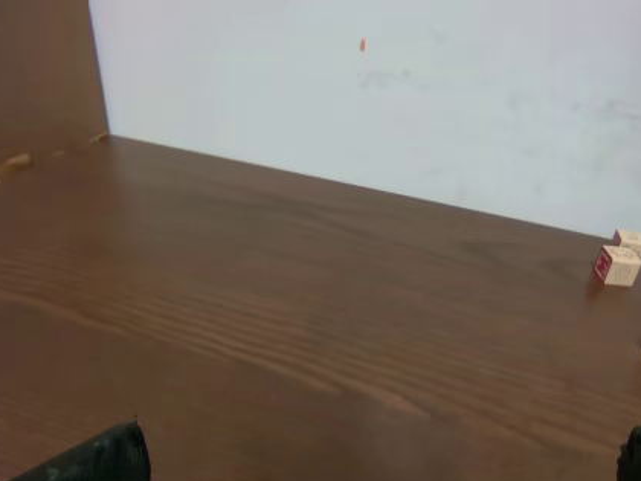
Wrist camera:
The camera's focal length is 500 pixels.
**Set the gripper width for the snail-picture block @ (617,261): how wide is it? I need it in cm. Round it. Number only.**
4

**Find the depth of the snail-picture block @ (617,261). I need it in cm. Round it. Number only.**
48

